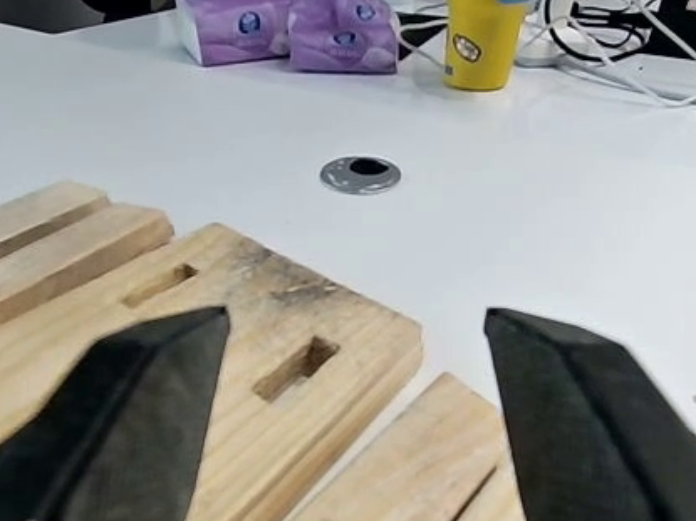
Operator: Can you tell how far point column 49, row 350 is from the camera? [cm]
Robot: 19.3 cm
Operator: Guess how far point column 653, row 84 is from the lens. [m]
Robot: 0.559 m
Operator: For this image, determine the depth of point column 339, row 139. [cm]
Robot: 43.2 cm
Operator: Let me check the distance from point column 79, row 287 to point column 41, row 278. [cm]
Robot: 1.9 cm
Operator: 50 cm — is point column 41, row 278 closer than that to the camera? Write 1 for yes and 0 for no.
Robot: 1
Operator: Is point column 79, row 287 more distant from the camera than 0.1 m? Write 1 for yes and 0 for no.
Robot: 1
